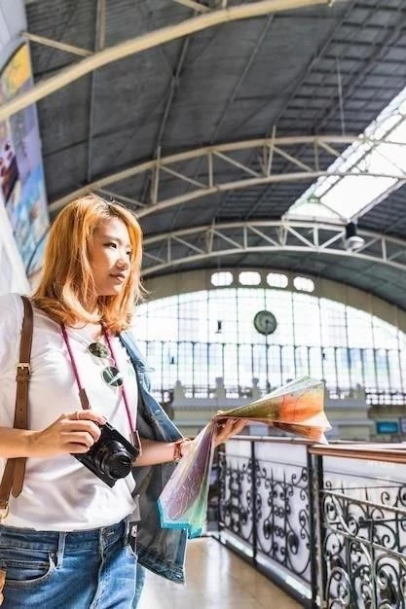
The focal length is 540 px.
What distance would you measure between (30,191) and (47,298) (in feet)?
22.0

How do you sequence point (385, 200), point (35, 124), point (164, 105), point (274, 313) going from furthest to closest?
point (274, 313)
point (385, 200)
point (164, 105)
point (35, 124)

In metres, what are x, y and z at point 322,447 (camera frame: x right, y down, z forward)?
(0.62, 0.73, 2.78)

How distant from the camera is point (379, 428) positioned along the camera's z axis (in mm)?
20531

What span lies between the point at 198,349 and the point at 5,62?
742 inches

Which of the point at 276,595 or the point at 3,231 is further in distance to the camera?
the point at 3,231

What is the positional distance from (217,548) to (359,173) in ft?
30.5

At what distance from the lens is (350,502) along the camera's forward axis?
2670 millimetres

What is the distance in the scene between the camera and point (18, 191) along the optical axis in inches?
265

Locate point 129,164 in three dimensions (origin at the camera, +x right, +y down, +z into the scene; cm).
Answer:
(-147, -282, 1088)

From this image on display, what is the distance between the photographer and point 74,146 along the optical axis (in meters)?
8.91

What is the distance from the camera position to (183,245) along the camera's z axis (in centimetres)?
1950

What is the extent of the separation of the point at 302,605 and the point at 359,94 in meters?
10.0

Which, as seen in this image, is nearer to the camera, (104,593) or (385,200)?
(104,593)

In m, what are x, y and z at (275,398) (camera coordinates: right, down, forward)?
(0.15, 0.19, 1.10)

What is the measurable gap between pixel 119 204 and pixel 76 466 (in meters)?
0.58

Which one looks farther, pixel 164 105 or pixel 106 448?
pixel 164 105

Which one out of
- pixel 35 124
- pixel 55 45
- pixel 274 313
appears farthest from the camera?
pixel 274 313

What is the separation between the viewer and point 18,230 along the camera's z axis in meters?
7.09

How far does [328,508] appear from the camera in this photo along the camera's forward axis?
9.67 ft

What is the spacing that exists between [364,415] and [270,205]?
27.9 feet

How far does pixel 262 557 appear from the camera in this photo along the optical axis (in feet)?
13.6

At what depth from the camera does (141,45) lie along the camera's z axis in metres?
6.04
